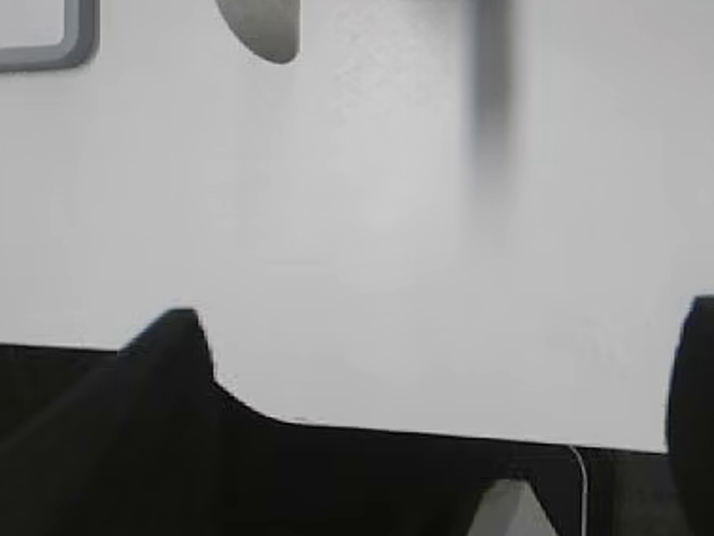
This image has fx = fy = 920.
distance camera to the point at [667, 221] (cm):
33.9
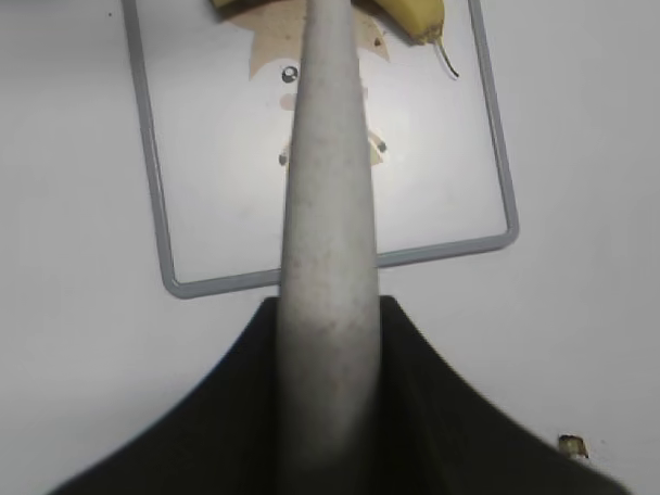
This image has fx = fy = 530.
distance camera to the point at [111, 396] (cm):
32.6
